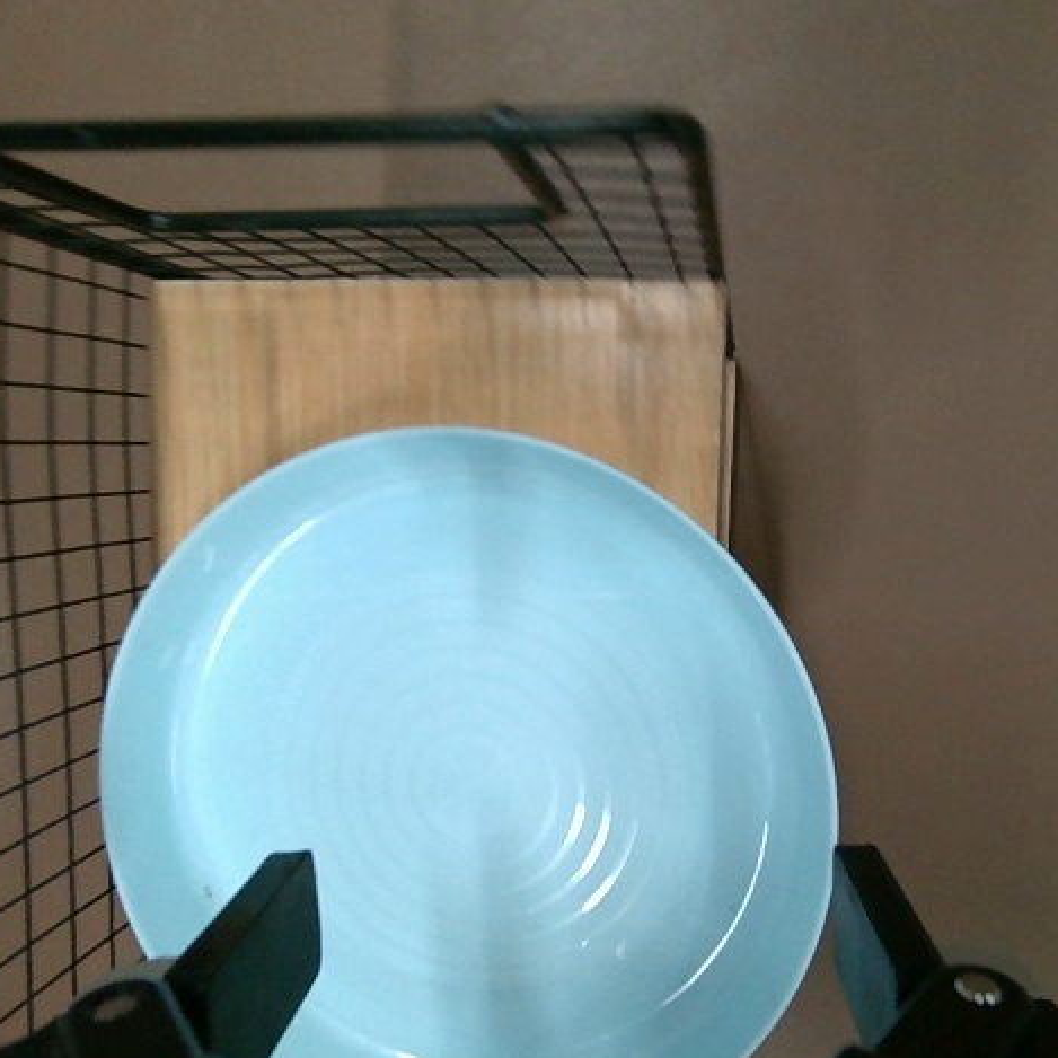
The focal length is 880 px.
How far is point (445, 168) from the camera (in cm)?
37.4
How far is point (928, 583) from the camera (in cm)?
36.8
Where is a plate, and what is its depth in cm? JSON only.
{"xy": [450, 664], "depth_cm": 21.6}
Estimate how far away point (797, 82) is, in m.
0.35
